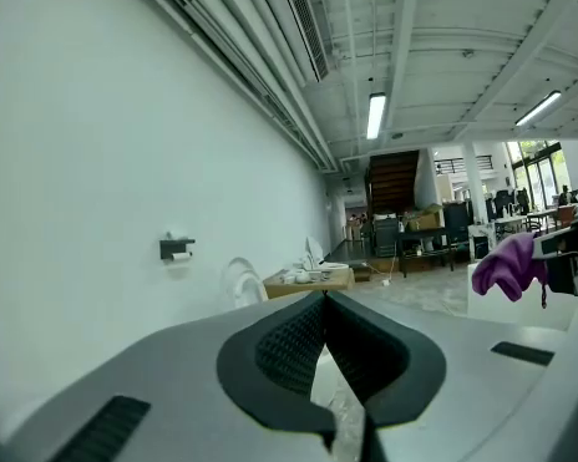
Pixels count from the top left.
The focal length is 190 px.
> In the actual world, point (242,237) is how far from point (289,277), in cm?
50.7
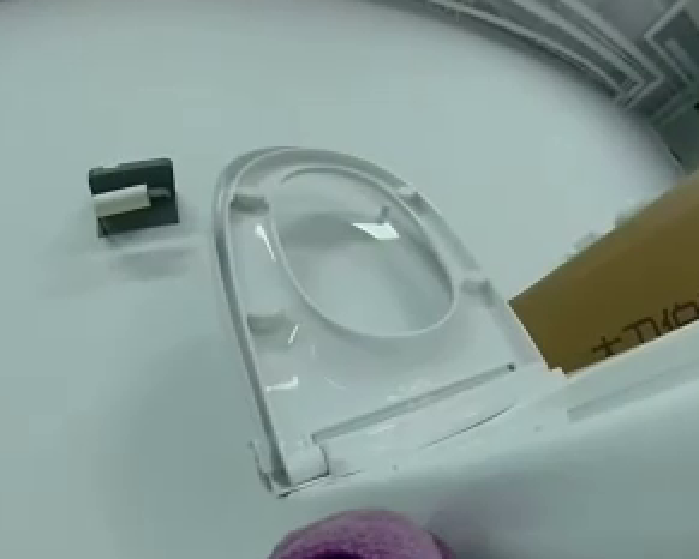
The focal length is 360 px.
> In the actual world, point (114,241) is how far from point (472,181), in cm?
102.0
